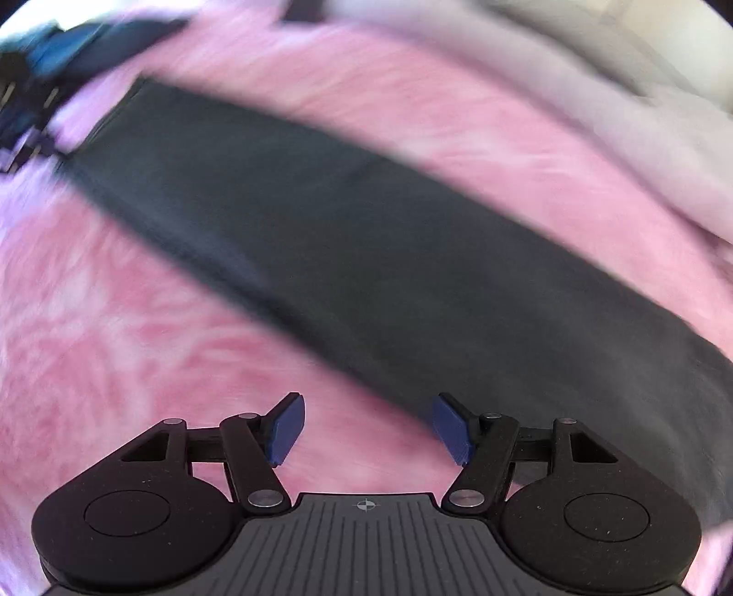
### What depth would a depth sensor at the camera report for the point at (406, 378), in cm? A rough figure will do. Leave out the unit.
18

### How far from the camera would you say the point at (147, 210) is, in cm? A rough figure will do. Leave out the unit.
20

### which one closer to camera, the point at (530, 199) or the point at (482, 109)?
point at (530, 199)

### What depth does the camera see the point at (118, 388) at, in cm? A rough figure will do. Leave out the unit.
16

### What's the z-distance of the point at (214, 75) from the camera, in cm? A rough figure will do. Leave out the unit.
30

